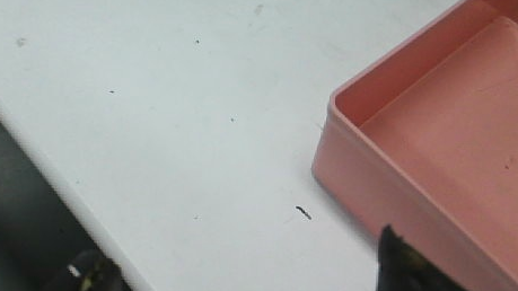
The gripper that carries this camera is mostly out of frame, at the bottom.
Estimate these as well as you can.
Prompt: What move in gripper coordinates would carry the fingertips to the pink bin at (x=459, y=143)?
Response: 7.6 inches right, 4.2 inches down, 14.2 inches forward

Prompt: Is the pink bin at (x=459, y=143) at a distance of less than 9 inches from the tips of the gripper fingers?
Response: No

